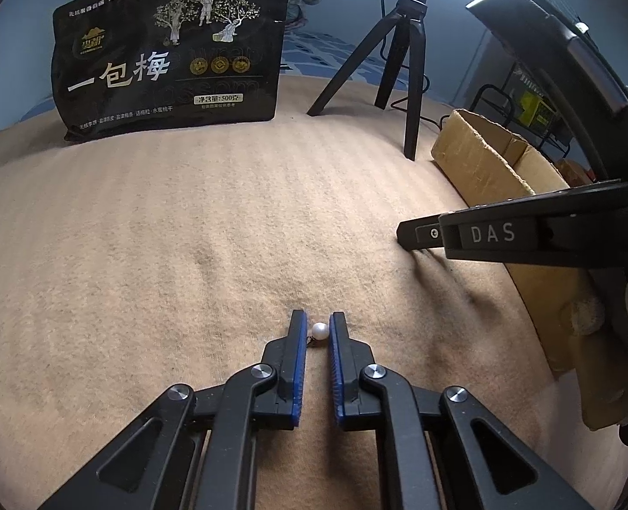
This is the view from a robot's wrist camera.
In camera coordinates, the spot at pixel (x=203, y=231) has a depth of 0.144 meters.
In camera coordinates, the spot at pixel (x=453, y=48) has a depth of 1.263 meters.
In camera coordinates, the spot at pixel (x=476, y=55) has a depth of 1.295 meters.
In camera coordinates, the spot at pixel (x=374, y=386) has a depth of 0.073 meters.
